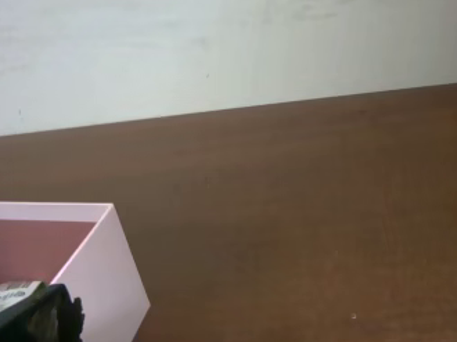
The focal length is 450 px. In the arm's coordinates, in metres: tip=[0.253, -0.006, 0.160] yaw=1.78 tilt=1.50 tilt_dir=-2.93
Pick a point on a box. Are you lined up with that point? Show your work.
Box: at (54, 243)
Spot straight below the gripper: below the picture
Offset right in the picture ≈ -0.173 m
Offset up in the picture ≈ 0.169 m
Picture right, in the arm's axes = (cos(yaw), sin(yaw)) = (cos(1.78), sin(1.78)) = (-0.208, 0.978)
Picture up, in the arm's axes = (-sin(yaw), cos(yaw)) = (-0.978, -0.208)
Move = offset right · picture right + offset up · picture up = -0.173 · (-0.208, 0.978) + 0.169 · (-0.978, -0.208) = (-0.129, -0.204) m
Target = tip + move = (0.253, -0.006) + (-0.129, -0.204) = (0.124, -0.210) m
Distance to move = √((-0.129)² + (-0.204)²) = 0.241 m
Lined up (within 0.02 m)? 0.241 ≥ 0.02, so no
